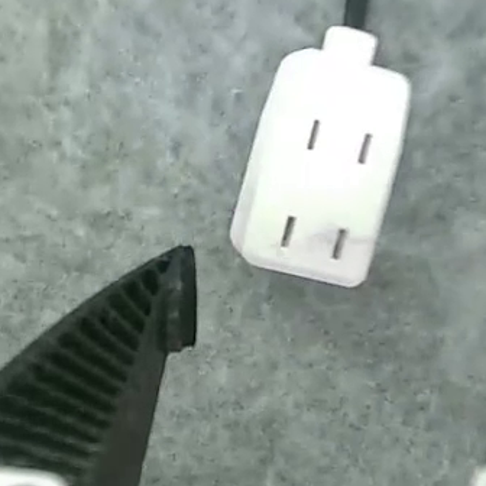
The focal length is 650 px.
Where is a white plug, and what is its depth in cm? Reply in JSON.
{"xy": [316, 190], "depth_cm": 14.4}
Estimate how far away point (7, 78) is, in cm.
14.9
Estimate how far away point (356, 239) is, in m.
0.147
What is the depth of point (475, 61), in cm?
16.5
